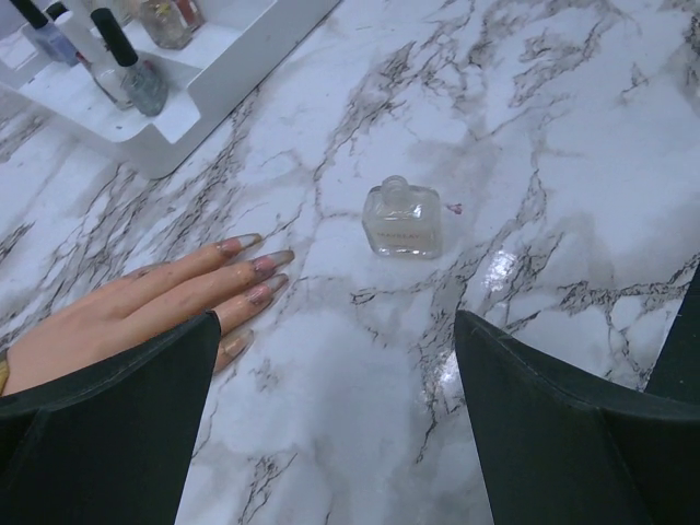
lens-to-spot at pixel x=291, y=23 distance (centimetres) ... 33
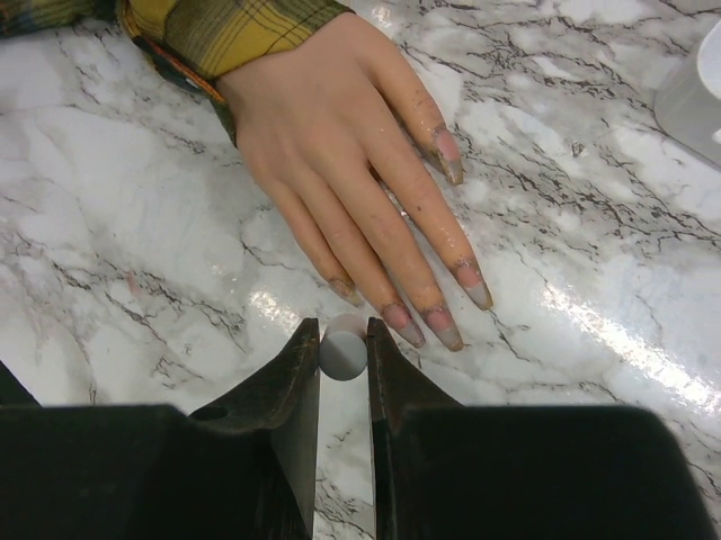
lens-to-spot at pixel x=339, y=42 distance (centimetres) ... 19
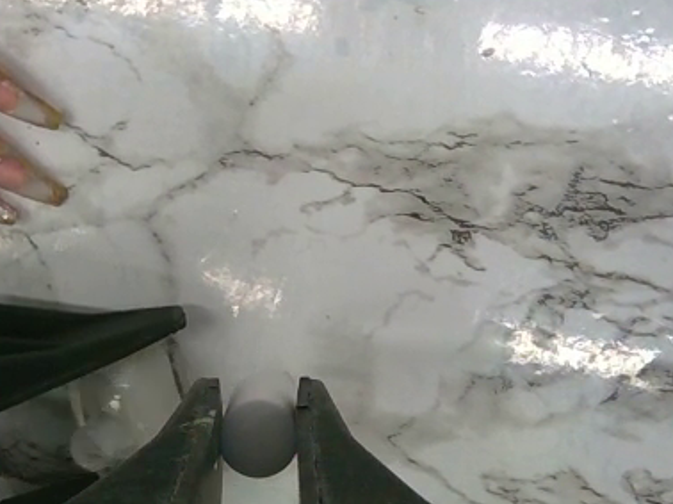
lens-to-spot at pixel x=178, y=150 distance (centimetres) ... 21
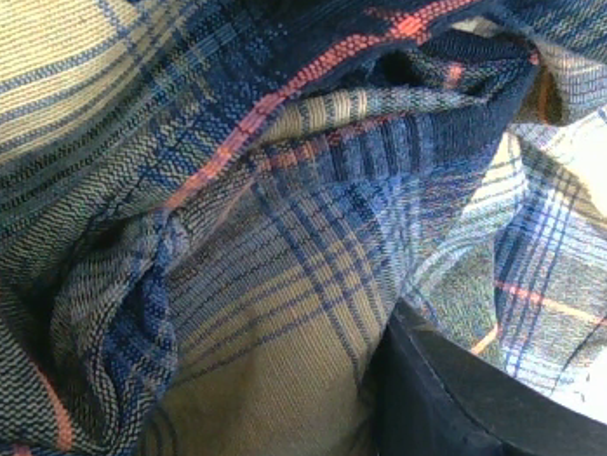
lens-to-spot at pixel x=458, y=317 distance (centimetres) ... 17
